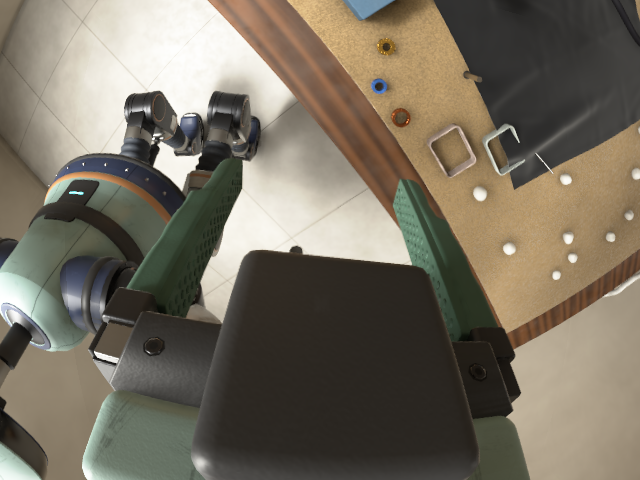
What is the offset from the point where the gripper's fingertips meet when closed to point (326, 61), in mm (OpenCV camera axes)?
(11, -273, 328)

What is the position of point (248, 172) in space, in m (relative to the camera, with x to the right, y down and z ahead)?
(-0.322, -0.304, 1.415)

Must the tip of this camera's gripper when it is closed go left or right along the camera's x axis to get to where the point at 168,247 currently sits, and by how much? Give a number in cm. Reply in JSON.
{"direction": "left", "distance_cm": 4.8}

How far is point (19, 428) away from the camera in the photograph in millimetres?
217

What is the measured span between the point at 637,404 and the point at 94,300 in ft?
5.798

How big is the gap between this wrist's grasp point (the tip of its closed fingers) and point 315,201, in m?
1.341

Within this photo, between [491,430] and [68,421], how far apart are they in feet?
5.534

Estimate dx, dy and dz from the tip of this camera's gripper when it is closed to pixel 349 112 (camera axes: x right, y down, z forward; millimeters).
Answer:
(53, -198, 382)

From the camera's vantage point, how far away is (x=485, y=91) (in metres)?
0.497

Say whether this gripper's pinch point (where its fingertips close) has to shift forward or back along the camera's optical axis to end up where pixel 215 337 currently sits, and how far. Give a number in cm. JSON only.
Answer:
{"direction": "back", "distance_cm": 10.5}

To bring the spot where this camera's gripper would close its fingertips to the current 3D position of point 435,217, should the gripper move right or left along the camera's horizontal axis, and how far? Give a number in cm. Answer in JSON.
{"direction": "right", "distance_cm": 4.9}

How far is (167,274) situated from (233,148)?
1.108 meters

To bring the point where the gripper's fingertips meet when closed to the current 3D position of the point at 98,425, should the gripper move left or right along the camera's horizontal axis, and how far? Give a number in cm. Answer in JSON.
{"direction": "left", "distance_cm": 3.8}

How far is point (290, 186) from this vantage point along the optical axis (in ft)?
4.773

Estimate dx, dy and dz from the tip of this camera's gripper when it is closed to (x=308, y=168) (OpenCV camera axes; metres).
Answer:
(-0.051, -0.284, 1.235)

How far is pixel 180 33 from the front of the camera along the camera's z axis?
1038 mm

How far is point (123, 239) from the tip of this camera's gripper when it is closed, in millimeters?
426

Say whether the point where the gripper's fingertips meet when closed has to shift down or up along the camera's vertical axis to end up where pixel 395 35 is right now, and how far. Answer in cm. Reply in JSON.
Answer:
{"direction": "up", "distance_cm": 31.0}

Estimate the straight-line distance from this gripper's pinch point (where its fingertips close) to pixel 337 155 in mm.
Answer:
1245

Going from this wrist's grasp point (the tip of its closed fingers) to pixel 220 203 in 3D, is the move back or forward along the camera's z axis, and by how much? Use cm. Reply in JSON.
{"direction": "back", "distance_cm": 4.0}
